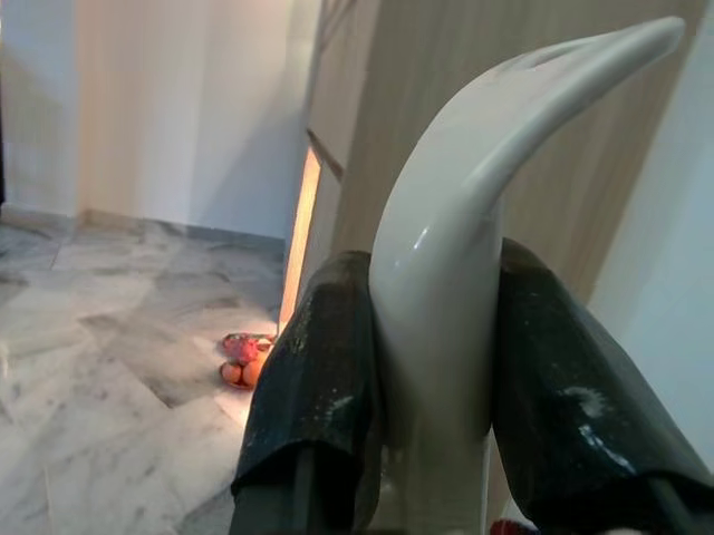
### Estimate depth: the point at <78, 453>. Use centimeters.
102.1 centimeters

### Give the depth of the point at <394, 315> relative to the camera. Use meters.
0.065 meters

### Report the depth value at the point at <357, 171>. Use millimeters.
653 millimeters

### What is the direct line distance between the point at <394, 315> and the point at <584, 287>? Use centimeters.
78.4 centimeters

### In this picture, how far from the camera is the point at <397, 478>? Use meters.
0.075 meters

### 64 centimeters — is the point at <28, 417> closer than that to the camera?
no

